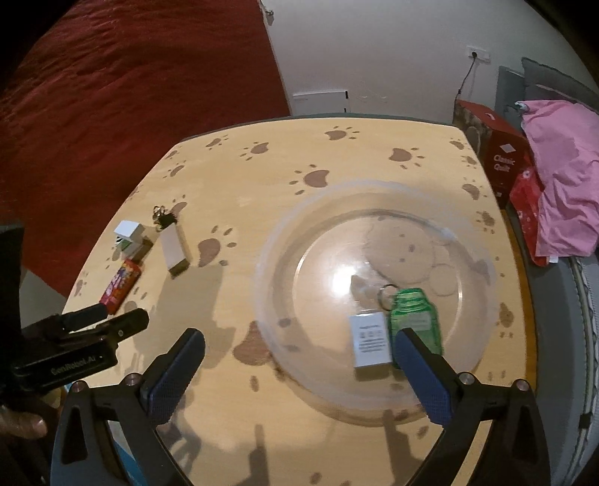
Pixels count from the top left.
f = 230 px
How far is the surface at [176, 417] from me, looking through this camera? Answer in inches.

Roughly 7 in.

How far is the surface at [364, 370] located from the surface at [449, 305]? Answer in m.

They're about 0.10 m apart.

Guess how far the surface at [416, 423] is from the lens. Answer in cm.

Its depth is about 14 cm.

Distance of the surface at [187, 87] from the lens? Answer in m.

Close to 0.56 m.

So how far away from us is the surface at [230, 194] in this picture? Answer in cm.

34 cm, roughly.

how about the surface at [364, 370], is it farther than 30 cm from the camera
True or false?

False.

